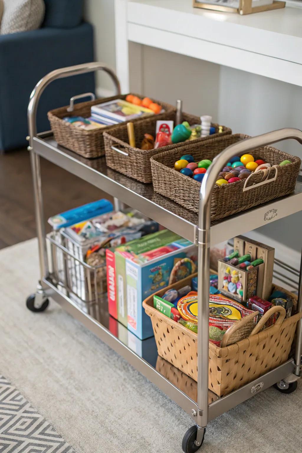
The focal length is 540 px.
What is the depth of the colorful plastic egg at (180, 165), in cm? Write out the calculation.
Opposite edges: (174, 169), (187, 161)
Physical size ≈ 3.8 cm
Size in pixels = √((187 − 174)² + (169 − 161)²) = 15 px
Depth = focal length × physical size ÷ size in pixels = 540 × 3.8 ÷ 15 = 136.8 cm
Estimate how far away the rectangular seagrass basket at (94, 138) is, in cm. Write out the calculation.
Opposite edges: (54, 139), (174, 109)
Physical size ≈ 36.6 cm
Size in pixels = √((174 − 54)² + (139 − 109)²) = 124 px
Depth = focal length × physical size ÷ size in pixels = 540 × 36.6 ÷ 124 = 159.4 cm
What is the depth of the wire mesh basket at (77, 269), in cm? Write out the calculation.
Opposite edges: (48, 244), (106, 289)
Physical size ≈ 25.2 cm
Size in pixels = √((106 − 48)² + (289 − 244)²) = 73 px
Depth = focal length × physical size ÷ size in pixels = 540 × 25.2 ÷ 73 = 186.4 cm
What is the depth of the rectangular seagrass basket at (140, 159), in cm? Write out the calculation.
Opposite edges: (106, 165), (230, 129)
Physical size ≈ 34.8 cm
Size in pixels = √((230 − 106)² + (165 − 129)²) = 129 px
Depth = focal length × physical size ÷ size in pixels = 540 × 34.8 ÷ 129 = 145.7 cm
